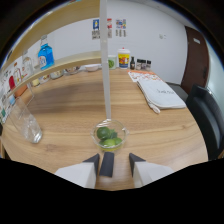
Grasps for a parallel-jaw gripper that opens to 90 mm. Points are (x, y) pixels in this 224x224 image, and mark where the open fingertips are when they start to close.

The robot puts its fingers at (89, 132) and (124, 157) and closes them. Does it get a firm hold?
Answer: Yes

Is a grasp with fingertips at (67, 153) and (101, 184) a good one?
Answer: No

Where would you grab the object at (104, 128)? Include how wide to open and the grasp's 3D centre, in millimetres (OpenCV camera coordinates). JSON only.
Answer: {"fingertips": [[89, 139], [128, 149]], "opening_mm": 80, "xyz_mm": [-8, 63, 164]}

